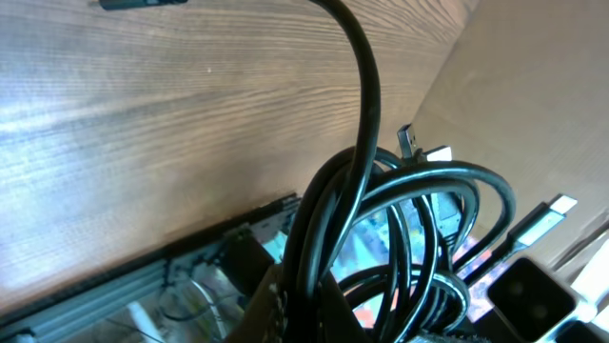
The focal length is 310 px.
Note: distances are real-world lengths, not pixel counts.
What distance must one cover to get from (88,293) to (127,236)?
6.6 cm

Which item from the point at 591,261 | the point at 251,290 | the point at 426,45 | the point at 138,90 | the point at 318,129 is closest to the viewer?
the point at 138,90

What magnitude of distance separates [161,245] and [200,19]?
0.266 meters

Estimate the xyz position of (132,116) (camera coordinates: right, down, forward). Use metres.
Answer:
(-0.143, -0.046, 0.255)

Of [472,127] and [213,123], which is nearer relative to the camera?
[213,123]

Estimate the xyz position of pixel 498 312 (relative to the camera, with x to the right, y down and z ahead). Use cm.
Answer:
(13.2, 9.7, 21.0)

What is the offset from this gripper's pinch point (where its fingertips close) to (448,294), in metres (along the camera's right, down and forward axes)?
(0.071, 0.026, 0.055)

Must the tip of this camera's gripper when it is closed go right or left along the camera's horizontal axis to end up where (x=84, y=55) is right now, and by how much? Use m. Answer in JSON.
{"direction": "left", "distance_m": 0.148}

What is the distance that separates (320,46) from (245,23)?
0.384ft

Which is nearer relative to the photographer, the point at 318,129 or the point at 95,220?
the point at 95,220

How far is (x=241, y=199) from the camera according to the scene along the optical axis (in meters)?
0.444

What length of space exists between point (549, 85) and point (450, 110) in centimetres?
19.1

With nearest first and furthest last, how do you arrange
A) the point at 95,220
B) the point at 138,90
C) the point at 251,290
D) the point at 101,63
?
the point at 101,63, the point at 138,90, the point at 95,220, the point at 251,290

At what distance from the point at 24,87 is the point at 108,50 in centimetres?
5.5

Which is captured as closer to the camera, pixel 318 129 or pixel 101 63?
pixel 101 63

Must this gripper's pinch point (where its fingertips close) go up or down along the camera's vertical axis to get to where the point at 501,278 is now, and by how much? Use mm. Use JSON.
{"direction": "down", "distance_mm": 41}

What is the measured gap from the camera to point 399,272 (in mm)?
131

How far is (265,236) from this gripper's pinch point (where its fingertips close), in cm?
42.6

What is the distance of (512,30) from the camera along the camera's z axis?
2.044ft

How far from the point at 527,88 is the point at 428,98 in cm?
20.3

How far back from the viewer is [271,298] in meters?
0.071

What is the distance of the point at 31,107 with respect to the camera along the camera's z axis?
0.661 feet

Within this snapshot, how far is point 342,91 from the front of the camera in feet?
1.537

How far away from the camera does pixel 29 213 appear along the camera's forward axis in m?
0.241

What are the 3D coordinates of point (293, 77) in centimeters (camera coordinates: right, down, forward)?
(-1.4, -11.3, 37.0)

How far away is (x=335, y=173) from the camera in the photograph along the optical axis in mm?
97

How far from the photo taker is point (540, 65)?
608 millimetres
